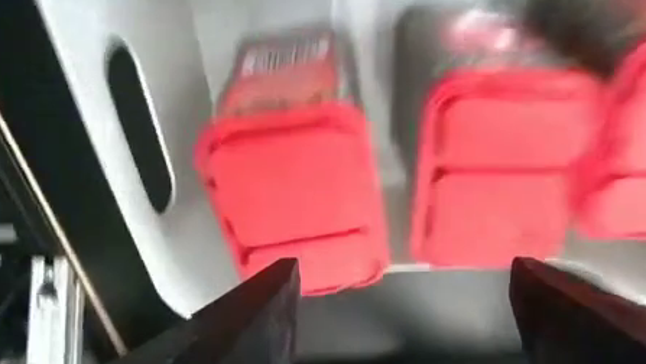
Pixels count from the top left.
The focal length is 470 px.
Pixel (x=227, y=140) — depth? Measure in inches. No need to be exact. 5 inches
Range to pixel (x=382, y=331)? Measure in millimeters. 306 millimeters
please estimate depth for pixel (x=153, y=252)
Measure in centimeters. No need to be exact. 17 centimeters
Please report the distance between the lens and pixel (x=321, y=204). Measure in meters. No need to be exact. 0.14 meters
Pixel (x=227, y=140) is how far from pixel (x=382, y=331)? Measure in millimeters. 220 millimeters
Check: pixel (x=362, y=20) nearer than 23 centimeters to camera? yes
